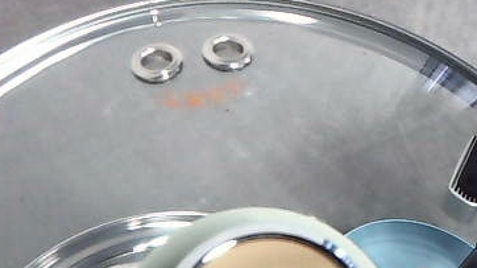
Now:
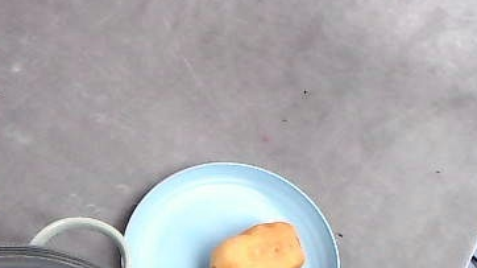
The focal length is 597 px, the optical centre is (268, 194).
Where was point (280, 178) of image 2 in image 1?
out of view
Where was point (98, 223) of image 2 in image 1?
hidden
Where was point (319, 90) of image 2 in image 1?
out of view
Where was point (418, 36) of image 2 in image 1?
out of view
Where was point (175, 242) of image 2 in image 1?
out of view
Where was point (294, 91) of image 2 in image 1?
out of view
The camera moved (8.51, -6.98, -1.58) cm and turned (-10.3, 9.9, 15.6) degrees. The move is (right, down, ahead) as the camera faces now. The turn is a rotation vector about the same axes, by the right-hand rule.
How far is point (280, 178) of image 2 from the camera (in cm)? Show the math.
In image 1: out of view, so can't triangulate
Depth ≈ 60.0 cm
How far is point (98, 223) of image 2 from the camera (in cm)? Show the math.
In image 1: hidden, so can't triangulate
Depth ≈ 54.6 cm
